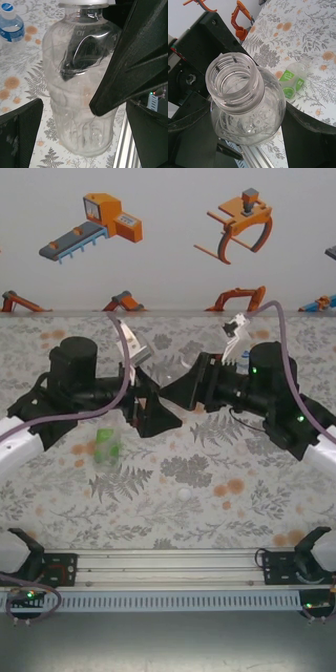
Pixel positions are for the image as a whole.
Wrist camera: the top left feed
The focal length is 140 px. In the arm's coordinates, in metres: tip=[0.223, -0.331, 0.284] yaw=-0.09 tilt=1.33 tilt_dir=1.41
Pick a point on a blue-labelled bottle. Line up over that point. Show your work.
Blue-labelled bottle: at (9, 24)
Where the gripper would land: (83, 101)
Offset right in the picture ≈ -0.150 m
Offset up in the picture ≈ 0.227 m
Picture right, in the arm's axes = (cos(yaw), sin(yaw)) = (cos(-0.09), sin(-0.09)) = (0.996, -0.090)
Picture up, in the arm's axes = (-sin(yaw), cos(yaw)) = (0.090, 0.996)
Move = offset right × picture right + offset up × picture up = -0.150 × (0.996, -0.090) + 0.227 × (0.090, 0.996) = (-0.129, 0.240) m
New position = tip + move = (0.223, -0.331) + (-0.129, 0.240) = (0.094, -0.091) m
Length of the move = √((-0.129)² + 0.240²) = 0.272 m
Lined up before moving (within 0.02 m)? 0.272 ≥ 0.02, so no
